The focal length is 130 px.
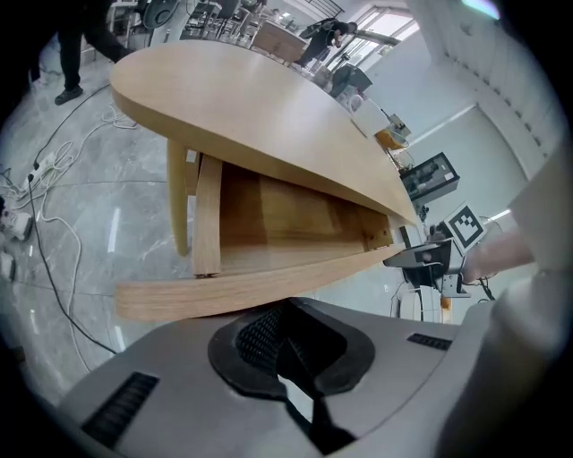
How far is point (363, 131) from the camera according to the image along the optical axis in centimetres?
35.0

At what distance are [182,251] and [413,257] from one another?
0.595m

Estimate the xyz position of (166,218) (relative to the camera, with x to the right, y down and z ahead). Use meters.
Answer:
(-0.449, -0.029, 0.387)

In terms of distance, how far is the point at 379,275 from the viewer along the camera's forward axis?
1.064 metres

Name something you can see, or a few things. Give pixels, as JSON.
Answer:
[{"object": "slender rounded wooden leg", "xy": [178, 197]}, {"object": "glossy grey marbled floor", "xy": [90, 197]}]

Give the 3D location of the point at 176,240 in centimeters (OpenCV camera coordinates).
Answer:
(-30.5, 3.6, 29.7)

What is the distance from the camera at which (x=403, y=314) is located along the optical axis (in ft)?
3.161

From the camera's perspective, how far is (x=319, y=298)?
0.647m

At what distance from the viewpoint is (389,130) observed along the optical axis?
160.4cm

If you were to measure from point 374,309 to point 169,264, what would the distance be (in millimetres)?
1330

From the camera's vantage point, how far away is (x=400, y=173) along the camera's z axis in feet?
6.579

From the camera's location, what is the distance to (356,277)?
876 mm

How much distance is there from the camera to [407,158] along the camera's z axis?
191.0cm
